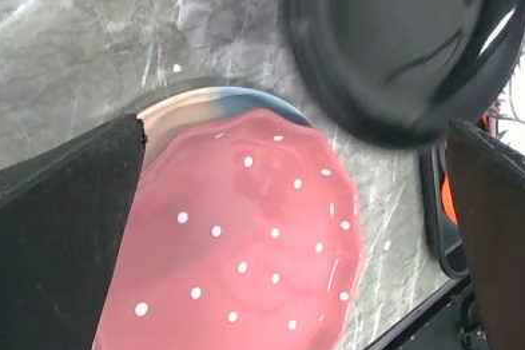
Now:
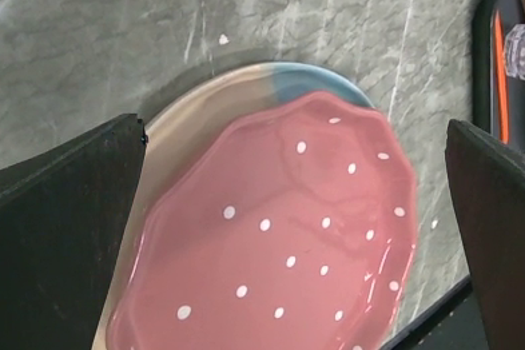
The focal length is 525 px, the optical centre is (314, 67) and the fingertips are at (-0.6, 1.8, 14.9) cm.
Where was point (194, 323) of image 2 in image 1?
[151, 321]
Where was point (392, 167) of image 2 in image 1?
[335, 183]
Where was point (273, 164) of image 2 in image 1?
[222, 175]
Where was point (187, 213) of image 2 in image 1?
[144, 215]
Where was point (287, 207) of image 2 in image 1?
[237, 215]
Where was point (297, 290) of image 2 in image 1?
[249, 296]
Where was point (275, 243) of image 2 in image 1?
[227, 249]
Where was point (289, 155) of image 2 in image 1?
[237, 167]
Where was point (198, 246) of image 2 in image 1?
[154, 247]
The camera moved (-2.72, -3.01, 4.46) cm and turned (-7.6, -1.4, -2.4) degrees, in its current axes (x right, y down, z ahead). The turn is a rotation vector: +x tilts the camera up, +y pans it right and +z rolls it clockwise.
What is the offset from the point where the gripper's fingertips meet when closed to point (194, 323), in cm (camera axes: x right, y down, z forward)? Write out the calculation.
Match in image 1: (151, 321)
Lens distortion: small
Without the rotation = (151, 321) rotated by (7.6, 1.4, 2.4) degrees = (164, 232)
Shift in y = 232 - 323 = -91 px
Pixels from centre = 232 - 67 = 165 px
Depth = (focal length * move down - pixels from centre * move ahead) / shift = (525 * (-3.01) - 165 * 4.46) / (-91) = (-1580.25 - 735.9) / (-91) = -2316.15 / (-91) = 25.5 cm
Right of the camera ≈ -5.9 cm
Down from the camera ≈ 12.6 cm
Offset = (right, down, depth) - fingertips = (-5.9, 12.6, 25.5) - (-0.6, 1.8, 14.9) = (-5.3, 10.8, 10.6) cm
Between the fingers? no
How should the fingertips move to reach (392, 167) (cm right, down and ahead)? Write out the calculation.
Match in image 1: (335, 183)
Lens distortion: small
Without the rotation = (335, 183) rotated by (7.6, 1.4, 2.4) degrees = (344, 113)
Shift in y = 113 - 167 = -54 px
Pixels from centre = 113 - 67 = 46 px
Depth = (focal length * move down - pixels from centre * move ahead) / shift = (525 * (-3.01) - 46 * 4.46) / (-54) = (-1580.25 - 205.16) / (-54) = -1785.41 / (-54) = 33.1 cm
Right of the camera = (x - centre x) * depth / focal length = (392 - 314) * 33.1 / 525 = 4.9 cm
Down from the camera = (y - centre y) * depth / focal length = (167 - 67) * 33.1 / 525 = 6.3 cm
Offset = (right, down, depth) - fingertips = (4.9, 6.3, 33.1) - (-0.6, 1.8, 14.9) = (5.5, 4.5, 18.2) cm
Between the fingers? no
